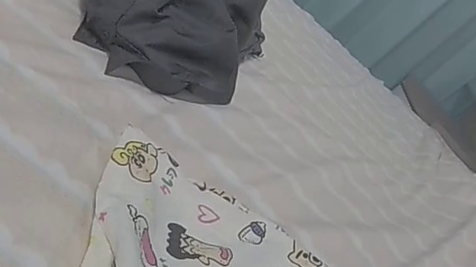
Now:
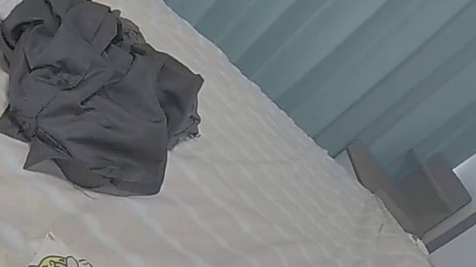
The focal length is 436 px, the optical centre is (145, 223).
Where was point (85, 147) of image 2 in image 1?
[162, 53]
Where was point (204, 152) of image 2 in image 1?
[268, 71]
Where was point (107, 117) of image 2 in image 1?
[181, 25]
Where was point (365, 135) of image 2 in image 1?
[419, 70]
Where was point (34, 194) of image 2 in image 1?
[118, 95]
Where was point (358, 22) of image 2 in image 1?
out of view
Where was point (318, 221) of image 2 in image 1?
[378, 144]
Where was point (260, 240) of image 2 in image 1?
[326, 154]
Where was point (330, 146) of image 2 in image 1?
[386, 78]
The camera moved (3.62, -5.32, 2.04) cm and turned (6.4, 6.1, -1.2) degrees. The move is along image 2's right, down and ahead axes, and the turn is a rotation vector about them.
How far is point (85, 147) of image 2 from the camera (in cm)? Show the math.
Same point in image 1: (162, 53)
Lens distortion: too large to triangulate
Estimated depth ≈ 46.0 cm
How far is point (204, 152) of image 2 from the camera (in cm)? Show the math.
Same point in image 1: (268, 71)
Lens distortion: too large to triangulate
Estimated depth ≈ 71.7 cm
